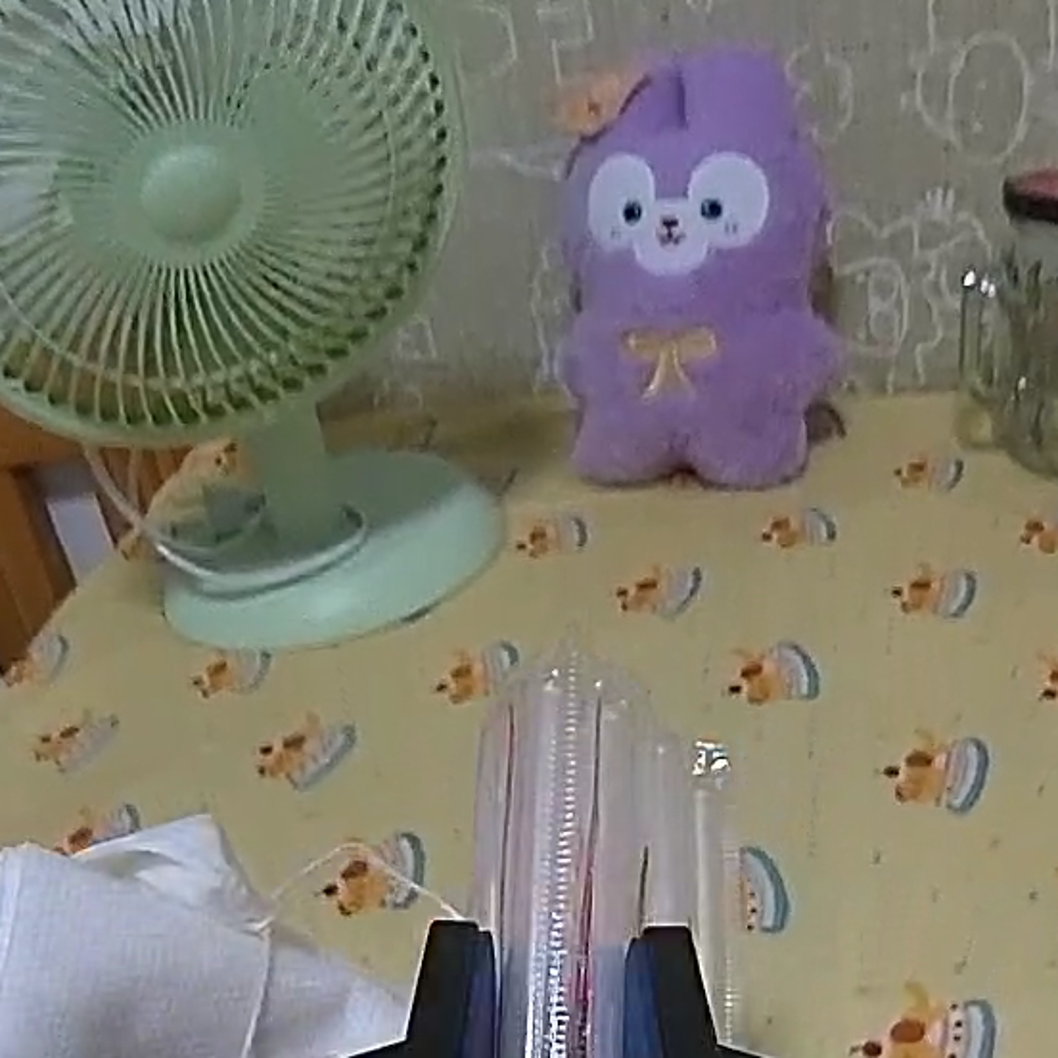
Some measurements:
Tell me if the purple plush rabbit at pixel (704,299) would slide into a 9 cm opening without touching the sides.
No
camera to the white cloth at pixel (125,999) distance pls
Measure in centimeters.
12.3 cm
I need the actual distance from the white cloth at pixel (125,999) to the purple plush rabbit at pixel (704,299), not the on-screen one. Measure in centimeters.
48.8 cm
